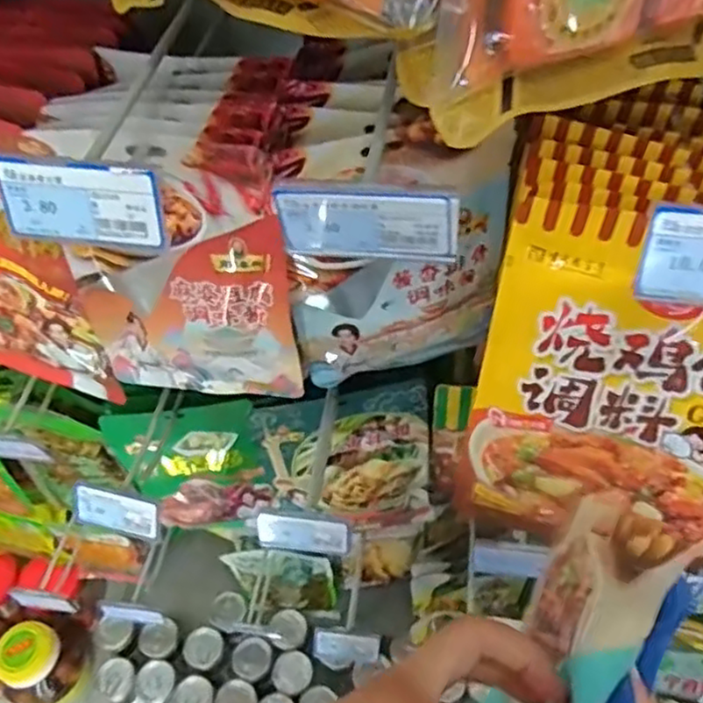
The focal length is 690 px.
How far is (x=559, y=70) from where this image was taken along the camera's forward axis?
29.3 centimetres

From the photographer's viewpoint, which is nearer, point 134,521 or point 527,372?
point 527,372

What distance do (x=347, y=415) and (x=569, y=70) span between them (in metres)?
0.485

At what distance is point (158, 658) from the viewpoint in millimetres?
1139

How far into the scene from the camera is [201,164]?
1.261 feet

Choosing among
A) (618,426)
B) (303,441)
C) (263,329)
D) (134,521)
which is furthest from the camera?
(303,441)

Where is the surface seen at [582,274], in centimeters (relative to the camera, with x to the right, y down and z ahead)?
(12.4, -4.1, 37.2)

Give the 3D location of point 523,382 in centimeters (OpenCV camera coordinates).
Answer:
(10.5, 1.9, 42.0)

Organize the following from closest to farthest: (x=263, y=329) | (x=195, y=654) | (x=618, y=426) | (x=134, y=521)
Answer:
1. (x=618, y=426)
2. (x=263, y=329)
3. (x=134, y=521)
4. (x=195, y=654)

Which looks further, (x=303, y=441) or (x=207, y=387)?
(x=303, y=441)

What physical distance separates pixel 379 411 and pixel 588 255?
40.0 centimetres

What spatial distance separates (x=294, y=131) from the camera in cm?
40.4

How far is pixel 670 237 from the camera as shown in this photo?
28.7 cm

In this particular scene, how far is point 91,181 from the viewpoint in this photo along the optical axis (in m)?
0.321

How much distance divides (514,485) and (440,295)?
0.455ft

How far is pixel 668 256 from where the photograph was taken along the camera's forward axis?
291 millimetres

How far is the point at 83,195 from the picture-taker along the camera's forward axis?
1.074ft

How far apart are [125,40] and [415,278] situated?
256 millimetres

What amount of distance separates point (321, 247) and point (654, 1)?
173mm

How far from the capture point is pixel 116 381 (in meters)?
0.549

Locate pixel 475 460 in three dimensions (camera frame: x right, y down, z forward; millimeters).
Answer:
(87, 76, 482)

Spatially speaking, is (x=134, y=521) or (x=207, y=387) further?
(x=134, y=521)

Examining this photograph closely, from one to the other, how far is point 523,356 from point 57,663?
3.528ft
